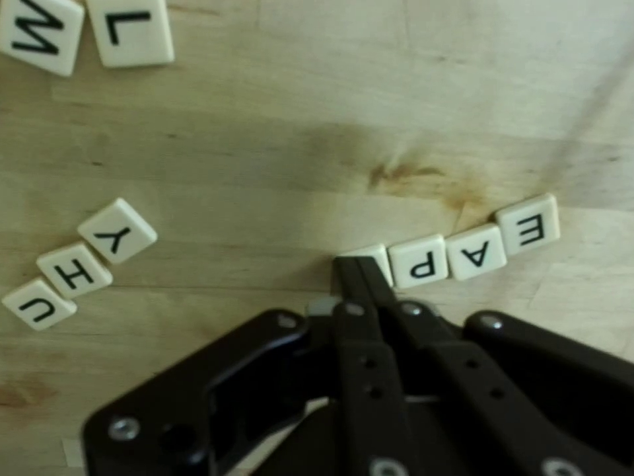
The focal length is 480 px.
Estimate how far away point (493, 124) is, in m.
0.146
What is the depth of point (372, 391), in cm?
8.9
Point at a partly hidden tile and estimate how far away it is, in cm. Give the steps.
Pixel: (130, 22)
Edges: (95, 34), (169, 28)
Size in the image = √((169 − 95)² + (34 − 28)²) = 74 px
Real size ≈ 1.9 cm
Depth = focal length × real size ÷ size in the image = 480 × 1.9 ÷ 74 = 12.3 cm
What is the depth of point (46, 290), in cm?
16.9
